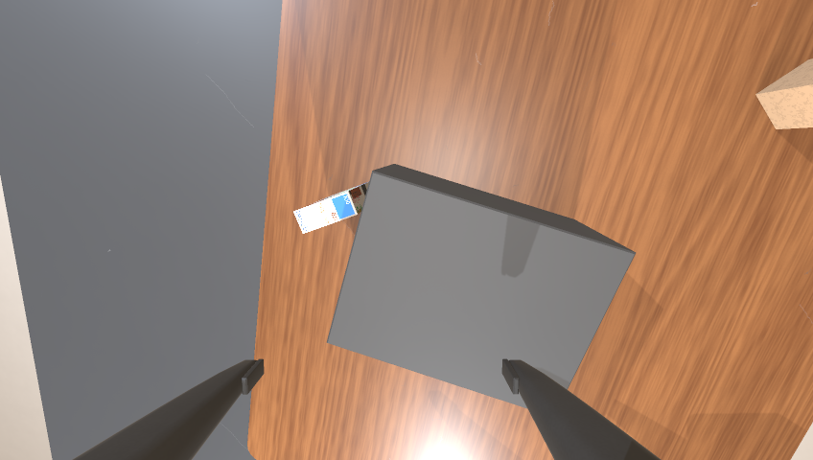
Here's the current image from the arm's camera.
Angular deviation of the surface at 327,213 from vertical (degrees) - 90 deg
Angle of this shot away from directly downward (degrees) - 15 deg
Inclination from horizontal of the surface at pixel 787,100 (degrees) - 90 deg
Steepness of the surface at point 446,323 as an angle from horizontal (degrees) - 0 deg
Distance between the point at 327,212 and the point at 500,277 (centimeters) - 9 cm
